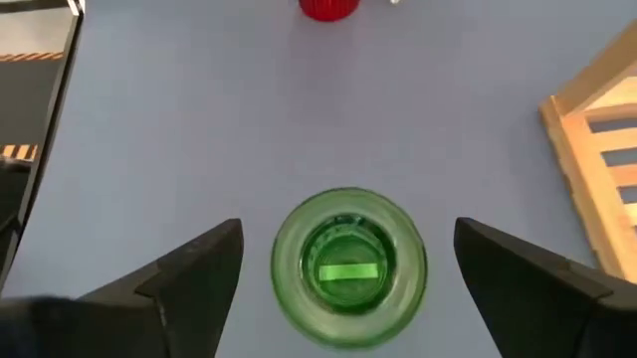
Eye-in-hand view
I'm teleoperating. How do I nudge the gripper in its own frame to get to the red vase? -> 0.2 inches to the left; 3.7 inches up; 9.0 inches forward
